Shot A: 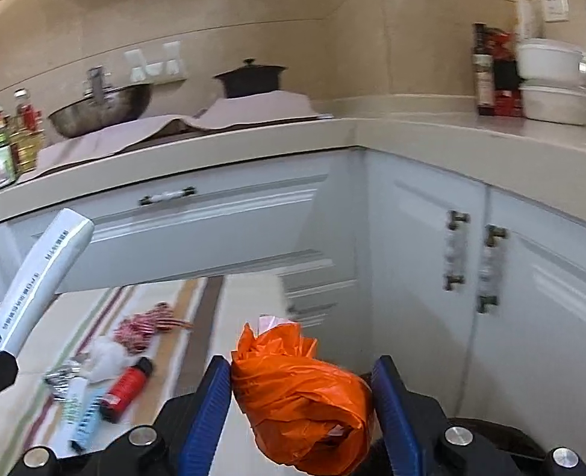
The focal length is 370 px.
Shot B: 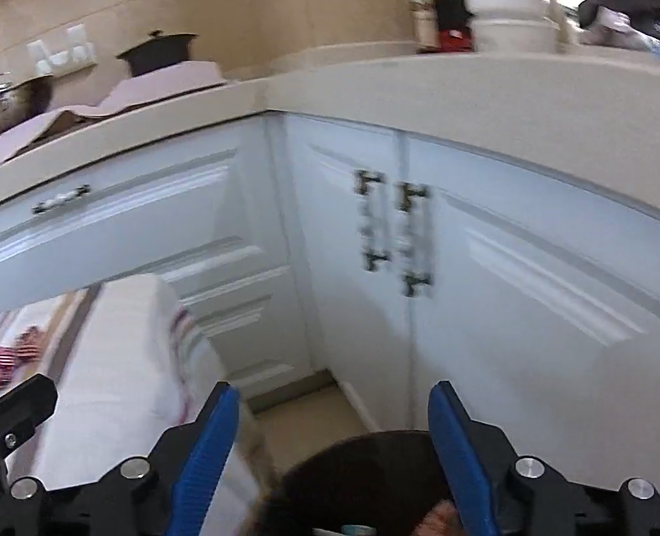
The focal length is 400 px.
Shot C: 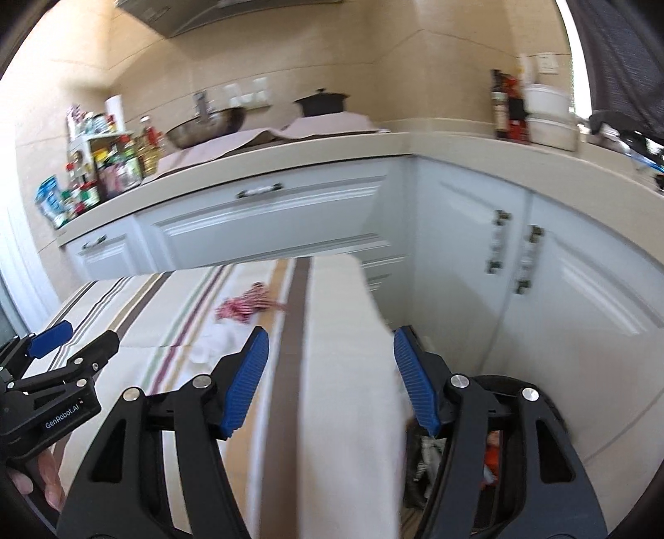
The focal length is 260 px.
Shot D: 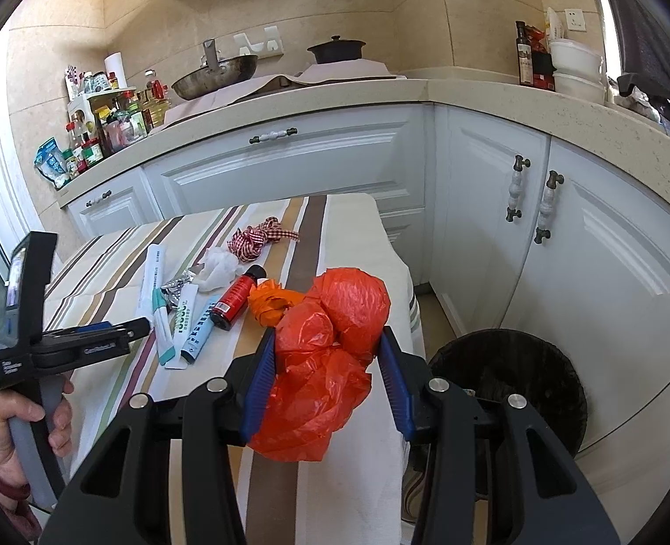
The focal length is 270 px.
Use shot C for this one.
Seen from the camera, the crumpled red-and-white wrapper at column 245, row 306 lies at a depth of 28.3 cm.
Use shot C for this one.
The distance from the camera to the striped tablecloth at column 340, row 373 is 21.7 cm.
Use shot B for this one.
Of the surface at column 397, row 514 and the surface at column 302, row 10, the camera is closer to the surface at column 397, row 514.
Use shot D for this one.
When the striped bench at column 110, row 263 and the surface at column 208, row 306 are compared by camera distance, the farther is the striped bench at column 110, row 263.
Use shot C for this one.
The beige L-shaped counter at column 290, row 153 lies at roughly 56.7 cm from the camera.
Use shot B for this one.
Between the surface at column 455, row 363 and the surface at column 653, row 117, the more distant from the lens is the surface at column 455, row 363.
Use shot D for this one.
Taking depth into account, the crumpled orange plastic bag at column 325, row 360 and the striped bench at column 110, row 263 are 49.4 cm apart.
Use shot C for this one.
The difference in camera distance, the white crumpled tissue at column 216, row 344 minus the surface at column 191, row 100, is -63.1 cm.
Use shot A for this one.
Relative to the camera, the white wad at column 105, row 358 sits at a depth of 30.0 cm.
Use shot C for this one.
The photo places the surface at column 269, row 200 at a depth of 63.2 cm.
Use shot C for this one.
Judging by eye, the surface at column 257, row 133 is 58.5 cm from the camera.
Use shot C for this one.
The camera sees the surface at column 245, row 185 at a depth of 59.6 cm.
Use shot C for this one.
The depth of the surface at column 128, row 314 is 32.8 cm.
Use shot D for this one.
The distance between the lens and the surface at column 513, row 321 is 46.1 cm.
